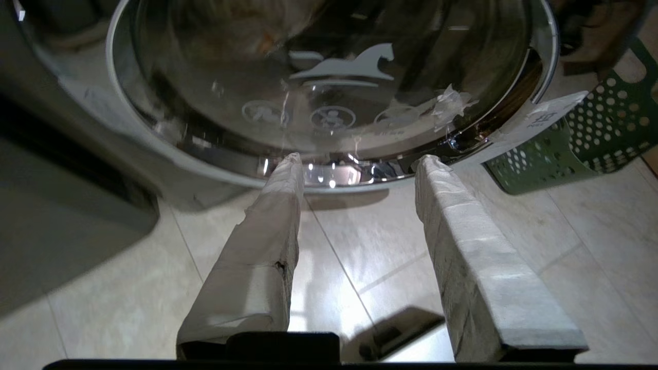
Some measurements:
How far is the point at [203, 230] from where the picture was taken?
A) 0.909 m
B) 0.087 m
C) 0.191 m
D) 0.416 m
A)
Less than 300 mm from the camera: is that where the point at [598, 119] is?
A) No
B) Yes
A)
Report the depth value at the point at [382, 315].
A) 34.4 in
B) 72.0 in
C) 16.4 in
A)
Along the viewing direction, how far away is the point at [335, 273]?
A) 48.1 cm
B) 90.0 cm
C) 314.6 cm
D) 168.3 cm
B)
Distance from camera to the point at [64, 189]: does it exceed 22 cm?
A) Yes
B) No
A)
